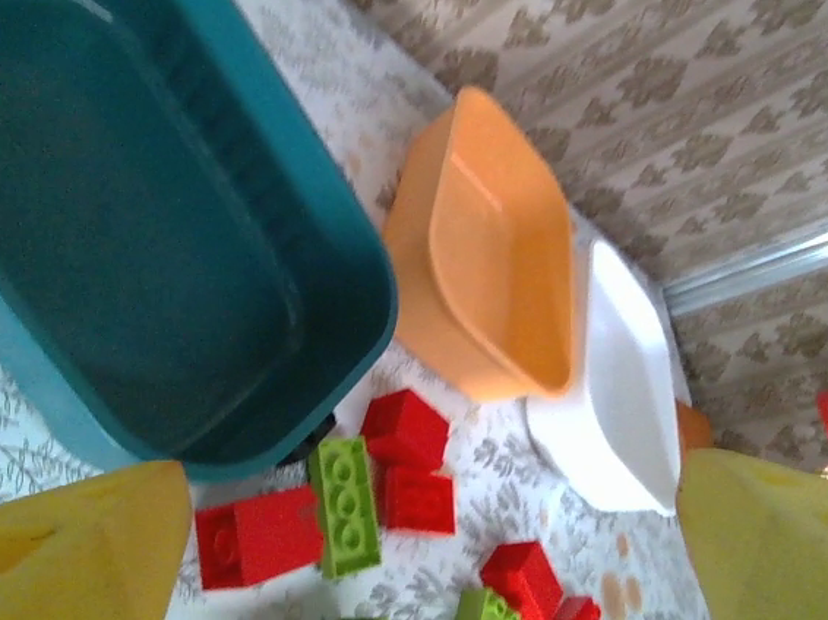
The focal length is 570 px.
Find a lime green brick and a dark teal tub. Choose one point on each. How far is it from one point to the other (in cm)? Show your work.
Lime green brick: pixel (340, 478), depth ≈ 29.3 cm
Dark teal tub: pixel (168, 263), depth ≈ 26.8 cm
Gap across the image ≈ 13.5 cm
Depth gap = 29.3 - 26.8 = 2.5 cm
Straight-line distance = √(gap across the image² + depth gap²) = √(13.5² + 2.5²) = 13.7 cm
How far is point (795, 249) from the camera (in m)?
0.837
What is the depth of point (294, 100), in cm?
26.7
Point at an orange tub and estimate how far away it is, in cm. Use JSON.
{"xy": [477, 230], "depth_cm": 51.0}
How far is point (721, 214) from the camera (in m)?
0.786
